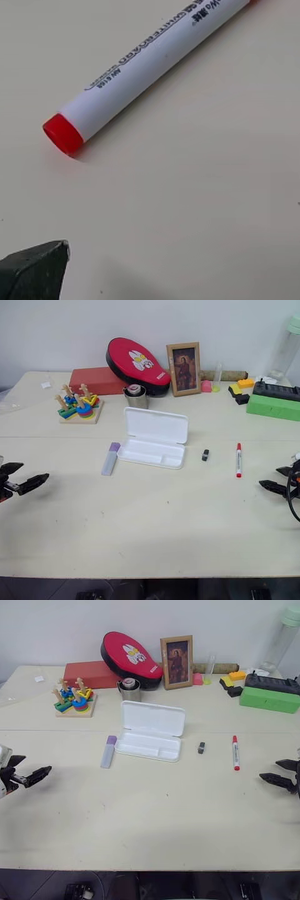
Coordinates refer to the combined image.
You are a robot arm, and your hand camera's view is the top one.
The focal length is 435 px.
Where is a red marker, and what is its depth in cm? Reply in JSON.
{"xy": [163, 49], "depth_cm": 16.7}
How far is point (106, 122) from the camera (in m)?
0.16
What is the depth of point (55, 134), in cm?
15.1
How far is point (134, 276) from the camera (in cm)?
13.5
